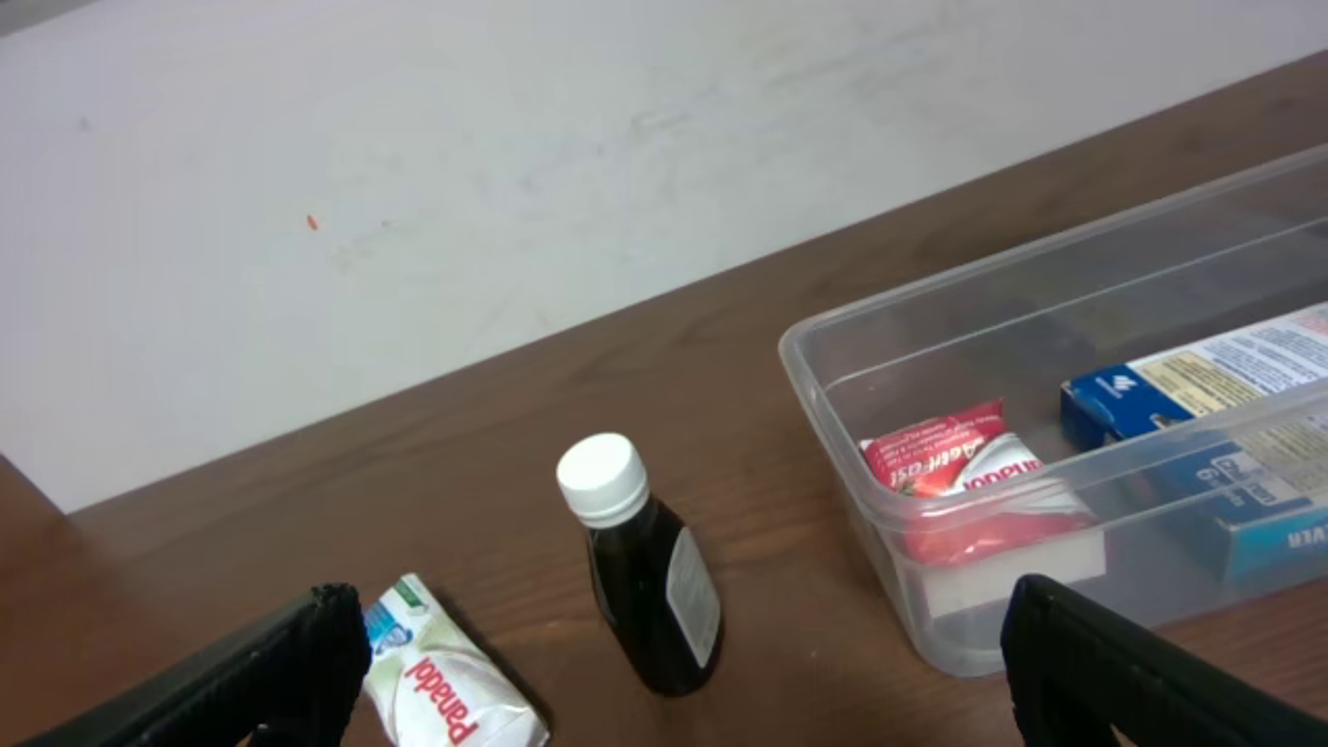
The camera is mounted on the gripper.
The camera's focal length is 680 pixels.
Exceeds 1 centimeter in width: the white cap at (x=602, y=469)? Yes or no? Yes
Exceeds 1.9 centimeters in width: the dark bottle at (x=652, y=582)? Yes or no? Yes
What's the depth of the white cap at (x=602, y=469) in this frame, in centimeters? 23.7
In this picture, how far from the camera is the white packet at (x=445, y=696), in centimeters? 27.6
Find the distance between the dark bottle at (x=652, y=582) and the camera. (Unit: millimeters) 251
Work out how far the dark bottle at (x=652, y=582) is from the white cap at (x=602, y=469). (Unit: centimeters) 4.9
